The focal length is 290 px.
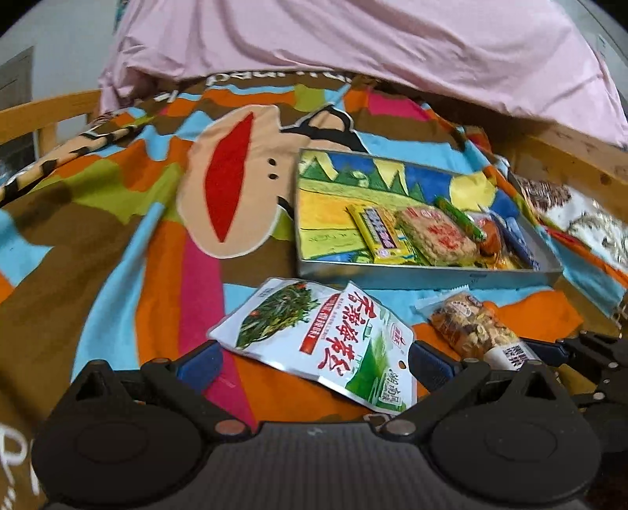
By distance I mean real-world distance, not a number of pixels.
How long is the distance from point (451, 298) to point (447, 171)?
1.028ft

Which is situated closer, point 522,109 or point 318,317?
point 318,317

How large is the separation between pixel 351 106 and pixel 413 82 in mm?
202

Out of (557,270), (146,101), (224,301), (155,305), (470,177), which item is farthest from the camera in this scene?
(146,101)

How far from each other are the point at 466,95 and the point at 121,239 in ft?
2.41

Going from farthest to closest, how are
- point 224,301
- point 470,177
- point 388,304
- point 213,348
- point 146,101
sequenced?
point 146,101 → point 470,177 → point 388,304 → point 224,301 → point 213,348

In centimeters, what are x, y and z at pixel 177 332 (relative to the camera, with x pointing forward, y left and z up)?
(16.6, 8.7, -3.8)

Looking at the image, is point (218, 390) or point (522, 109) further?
point (522, 109)

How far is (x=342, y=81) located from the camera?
52.5cm

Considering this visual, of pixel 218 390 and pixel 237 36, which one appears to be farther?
pixel 237 36

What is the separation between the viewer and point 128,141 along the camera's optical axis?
0.38 meters

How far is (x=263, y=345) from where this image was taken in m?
0.18

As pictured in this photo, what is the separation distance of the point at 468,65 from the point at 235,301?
720 millimetres

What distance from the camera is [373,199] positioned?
0.40 m

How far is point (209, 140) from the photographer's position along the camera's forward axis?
37.4 cm

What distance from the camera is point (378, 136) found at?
18.95 inches

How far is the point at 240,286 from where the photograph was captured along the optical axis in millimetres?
241

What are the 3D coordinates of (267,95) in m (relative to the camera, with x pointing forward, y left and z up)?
(0.474, 0.092, 0.336)

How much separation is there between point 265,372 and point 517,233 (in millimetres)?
417

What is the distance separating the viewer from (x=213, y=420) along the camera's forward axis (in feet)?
0.20

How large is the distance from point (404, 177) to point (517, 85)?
491mm

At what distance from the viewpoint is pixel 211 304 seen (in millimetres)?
210

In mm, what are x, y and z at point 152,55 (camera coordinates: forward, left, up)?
(469, 395, 525)
